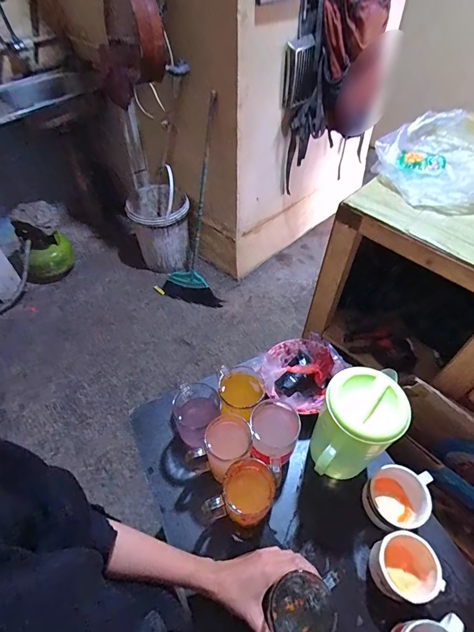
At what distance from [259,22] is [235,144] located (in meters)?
0.415

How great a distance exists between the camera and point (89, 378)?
1550mm

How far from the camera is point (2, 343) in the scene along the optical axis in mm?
1732

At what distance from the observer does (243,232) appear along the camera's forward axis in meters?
1.729

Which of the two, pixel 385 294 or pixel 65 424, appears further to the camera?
pixel 65 424

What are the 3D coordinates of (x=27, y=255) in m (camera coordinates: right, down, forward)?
(-1.073, -0.309, 1.831)

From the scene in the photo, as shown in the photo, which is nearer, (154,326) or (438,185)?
(438,185)

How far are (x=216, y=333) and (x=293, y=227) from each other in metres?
0.794

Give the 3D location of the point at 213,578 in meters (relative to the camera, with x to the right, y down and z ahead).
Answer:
(-0.029, 0.331, 0.451)

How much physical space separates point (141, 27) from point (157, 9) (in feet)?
0.362

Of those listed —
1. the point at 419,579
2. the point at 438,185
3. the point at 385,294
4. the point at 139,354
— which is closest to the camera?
the point at 419,579

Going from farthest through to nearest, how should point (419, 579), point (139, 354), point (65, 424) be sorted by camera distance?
point (139, 354) > point (65, 424) > point (419, 579)

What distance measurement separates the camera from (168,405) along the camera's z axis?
0.669m

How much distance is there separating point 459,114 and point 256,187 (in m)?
1.071

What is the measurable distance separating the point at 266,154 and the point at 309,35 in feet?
1.591

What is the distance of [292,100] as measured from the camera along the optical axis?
60.20 inches

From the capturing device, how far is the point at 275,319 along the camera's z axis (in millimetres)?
1790

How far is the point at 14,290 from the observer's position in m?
1.818

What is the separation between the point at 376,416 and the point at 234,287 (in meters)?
1.435

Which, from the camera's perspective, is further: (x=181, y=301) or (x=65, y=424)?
(x=181, y=301)

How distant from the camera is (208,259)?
5.951 ft

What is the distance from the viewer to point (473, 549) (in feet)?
2.083

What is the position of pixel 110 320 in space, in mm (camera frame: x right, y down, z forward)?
(-609, 21, 1724)
